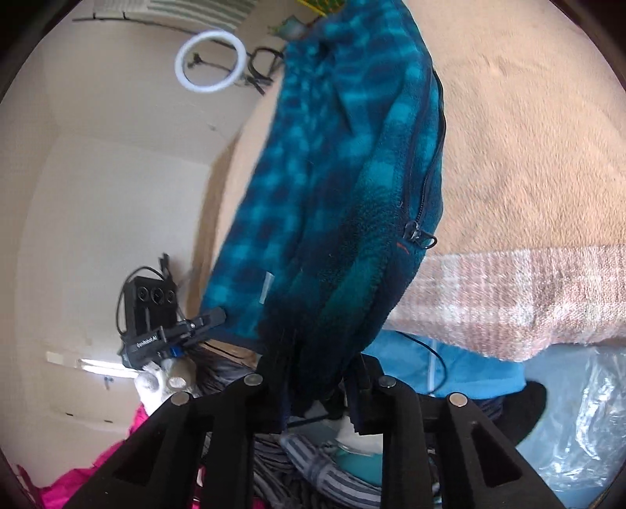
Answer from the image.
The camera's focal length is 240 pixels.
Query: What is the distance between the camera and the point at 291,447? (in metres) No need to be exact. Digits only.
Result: 0.3
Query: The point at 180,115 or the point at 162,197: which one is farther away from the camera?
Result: point at 162,197
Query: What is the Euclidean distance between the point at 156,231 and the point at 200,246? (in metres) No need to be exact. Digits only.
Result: 0.6
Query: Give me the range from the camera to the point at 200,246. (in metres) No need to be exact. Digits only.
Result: 2.2
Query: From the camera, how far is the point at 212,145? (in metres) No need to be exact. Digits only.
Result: 2.1
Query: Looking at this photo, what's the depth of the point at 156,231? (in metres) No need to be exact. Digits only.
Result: 2.2
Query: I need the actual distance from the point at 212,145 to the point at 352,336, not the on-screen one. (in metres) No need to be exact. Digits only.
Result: 2.7
